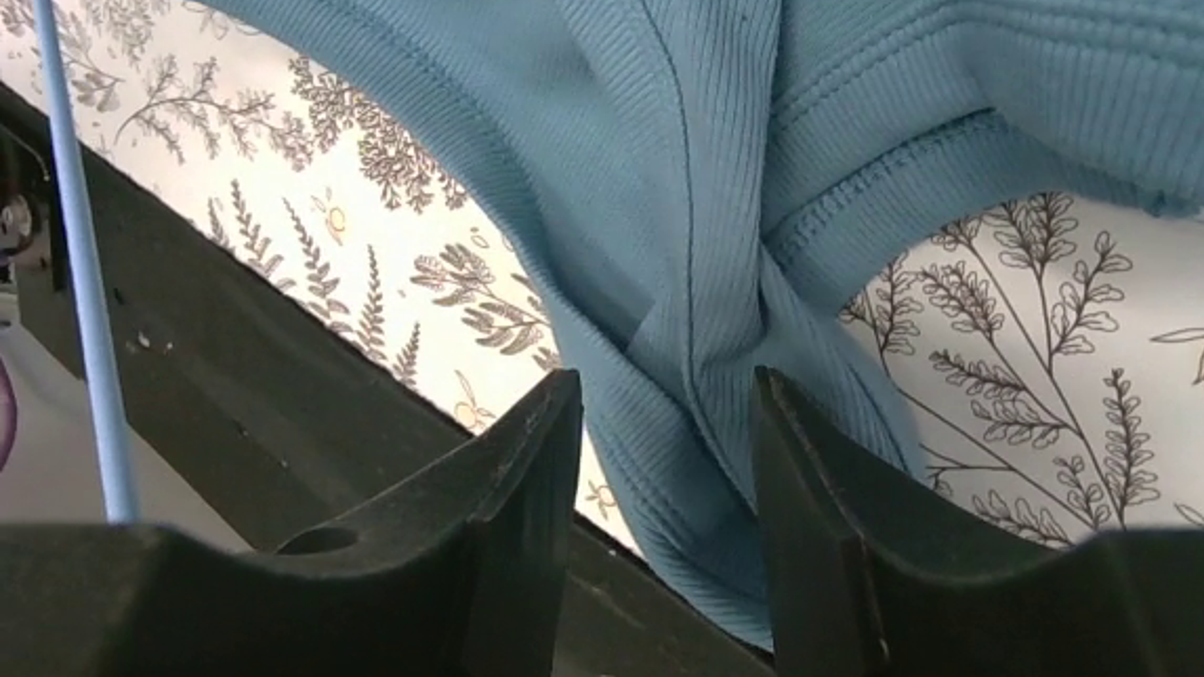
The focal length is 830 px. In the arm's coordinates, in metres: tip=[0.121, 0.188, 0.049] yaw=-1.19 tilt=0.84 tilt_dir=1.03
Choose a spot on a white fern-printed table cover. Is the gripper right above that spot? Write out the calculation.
White fern-printed table cover: at (1104, 366)
Where the gripper would land: (686, 375)
Offset right in the picture ≈ 0.066 m
Offset up in the picture ≈ 0.006 m
Picture right, in the arm's axes = (cos(yaw), sin(yaw)) = (cos(-1.19), sin(-1.19)) = (0.372, -0.928)
Picture up, in the arm's axes = (-sin(yaw), cos(yaw)) = (0.928, 0.372)
Move = offset right * picture right + offset up * picture up = 0.066 * (0.372, -0.928) + 0.006 * (0.928, 0.372) = (0.030, -0.059) m
Target = tip + move = (0.121, 0.188) + (0.030, -0.059) = (0.151, 0.129) m
Distance to move = sqrt(0.030^2 + (-0.059)^2) = 0.066 m
Lined up (within 0.02 m)? 0.066 >= 0.02, so no
